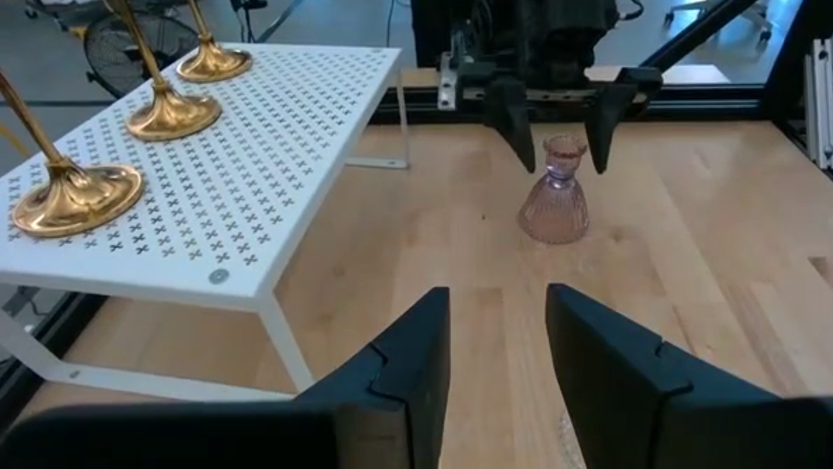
(1) Which vertical line of a 3x3 composition grid lies farther from the brass holder seen at x=88, y=195: right or left?
Solution: right
(2) Is the brass holder seen at x=88, y=195's pixel x-coordinate less than half the image width?
Solution: yes
